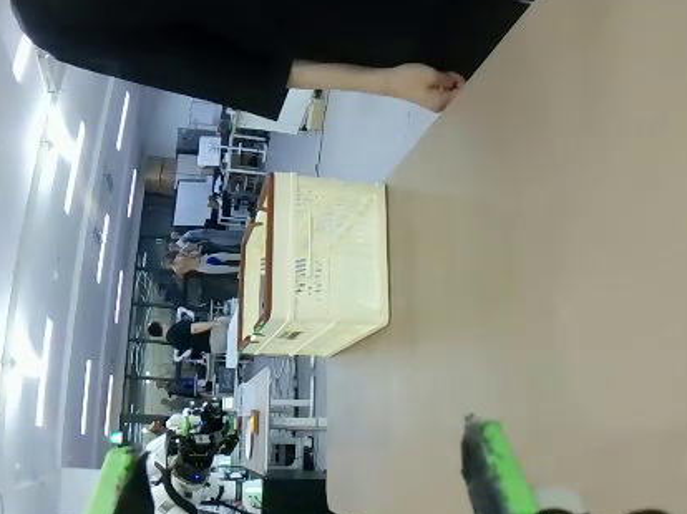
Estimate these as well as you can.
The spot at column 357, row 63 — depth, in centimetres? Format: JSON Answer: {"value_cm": 80.7}
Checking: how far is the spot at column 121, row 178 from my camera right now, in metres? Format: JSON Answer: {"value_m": 5.045}
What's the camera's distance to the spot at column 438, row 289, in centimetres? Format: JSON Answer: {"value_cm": 80.0}
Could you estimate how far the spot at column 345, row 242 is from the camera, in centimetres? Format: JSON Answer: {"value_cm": 98.3}
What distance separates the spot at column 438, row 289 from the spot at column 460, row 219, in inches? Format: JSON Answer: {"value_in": 4.1}
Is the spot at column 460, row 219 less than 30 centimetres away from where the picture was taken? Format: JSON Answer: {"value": false}
